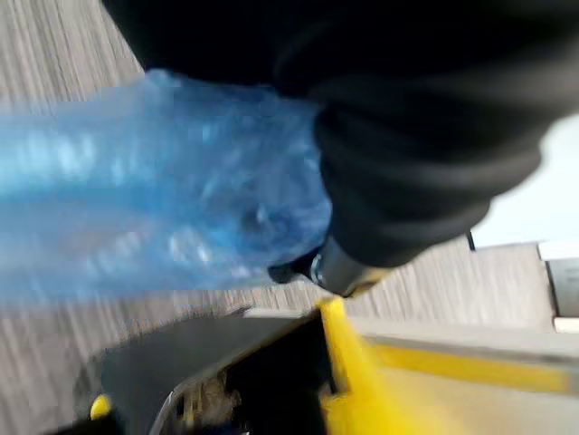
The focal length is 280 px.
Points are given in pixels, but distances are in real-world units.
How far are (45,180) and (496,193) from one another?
0.183m

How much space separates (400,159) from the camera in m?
0.060

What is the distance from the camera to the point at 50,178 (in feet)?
0.449

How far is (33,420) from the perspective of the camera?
0.441 meters

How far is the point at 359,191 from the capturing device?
7.0 cm

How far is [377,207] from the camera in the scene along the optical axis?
0.229ft

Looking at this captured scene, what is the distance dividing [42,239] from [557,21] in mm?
215

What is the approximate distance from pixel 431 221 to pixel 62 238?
184 millimetres

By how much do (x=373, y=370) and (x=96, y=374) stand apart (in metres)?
0.559

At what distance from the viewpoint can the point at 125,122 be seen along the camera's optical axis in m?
0.129

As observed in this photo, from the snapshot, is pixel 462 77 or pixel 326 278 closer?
pixel 462 77

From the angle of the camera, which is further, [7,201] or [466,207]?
[7,201]

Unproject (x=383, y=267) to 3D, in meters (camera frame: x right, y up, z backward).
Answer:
(0.027, -0.010, -0.087)

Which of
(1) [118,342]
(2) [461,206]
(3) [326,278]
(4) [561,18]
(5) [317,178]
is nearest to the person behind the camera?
(4) [561,18]

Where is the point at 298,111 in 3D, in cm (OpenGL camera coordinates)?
(0.1, 4.5, -10.4)

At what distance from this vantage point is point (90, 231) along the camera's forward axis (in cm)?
15.4

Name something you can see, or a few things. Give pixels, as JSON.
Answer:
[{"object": "blue film", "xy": [162, 218]}]

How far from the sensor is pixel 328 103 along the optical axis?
0.062m
